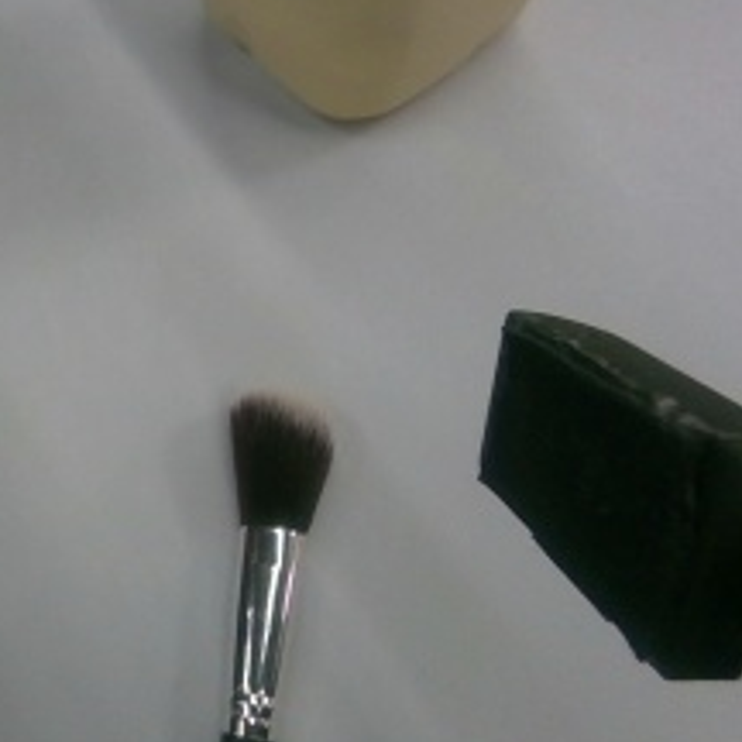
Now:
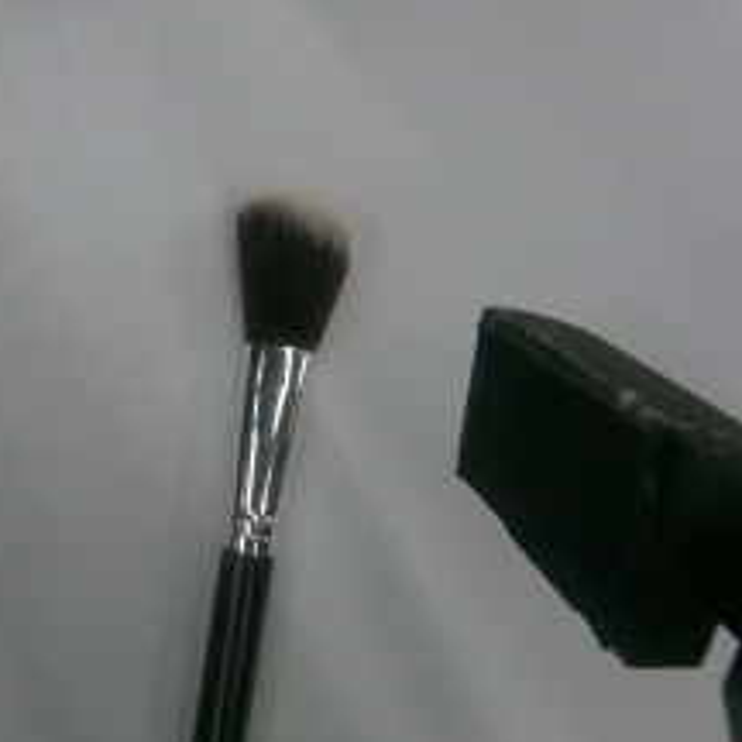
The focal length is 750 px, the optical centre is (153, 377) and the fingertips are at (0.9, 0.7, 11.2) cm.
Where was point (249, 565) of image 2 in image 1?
out of view
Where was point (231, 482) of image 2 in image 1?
[229, 664]
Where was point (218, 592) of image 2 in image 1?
out of view
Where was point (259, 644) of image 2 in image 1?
out of view
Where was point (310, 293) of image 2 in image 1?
[298, 477]
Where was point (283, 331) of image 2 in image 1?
[275, 511]
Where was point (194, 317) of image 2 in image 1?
[190, 504]
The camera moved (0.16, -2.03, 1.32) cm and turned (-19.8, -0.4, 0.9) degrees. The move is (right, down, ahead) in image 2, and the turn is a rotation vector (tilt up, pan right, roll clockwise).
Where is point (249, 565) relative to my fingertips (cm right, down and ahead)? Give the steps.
Same point in image 1: out of view, so can't triangulate
Depth ≈ 16.1 cm
Right of the camera = (x − centre x) × depth ÷ focal length = (249 − 153) × 16.1 ÷ 750 = 2.1 cm
Down from the camera = (y − centre y) × depth ÷ focal length = (565 − 377) × 16.1 ÷ 750 = 4.0 cm
Offset = (right, down, depth) − fingertips = (2.1, 4.0, 16.1) − (0.9, 0.7, 11.2) = (1.2, 3.3, 4.9) cm
Would the fingertips close on that exact spot? no
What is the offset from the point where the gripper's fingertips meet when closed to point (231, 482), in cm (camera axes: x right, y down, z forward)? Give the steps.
Same point in image 1: (229, 664)
Lens distortion: small
Without the rotation = (229, 664) rotated by (19.8, 0.4, -0.9) degrees = (231, 391)
Parallax in y = 391 − 482 = -91 px
Pixels from centre = 391 − 377 = 14 px
Depth = (focal length × move down − pixels from centre × move ahead) ÷ parallax = (750 × (-2.03) − 14 × 1.32) ÷ (-91) = (-1522.5 − 18.48) ÷ (-91) = -1540.98 ÷ (-91) = 16.9 cm
Right of the camera = (x − centre x) × depth ÷ focal length = (231 − 153) × 16.9 ÷ 750 = 1.8 cm
Down from the camera = (y − centre y) × depth ÷ focal length = (482 − 377) × 16.9 ÷ 750 = 2.4 cm
Offset = (right, down, depth) − fingertips = (1.8, 2.4, 16.9) − (0.9, 0.7, 11.2) = (0.9, 1.7, 5.7) cm
Would the fingertips close on that exact spot? no
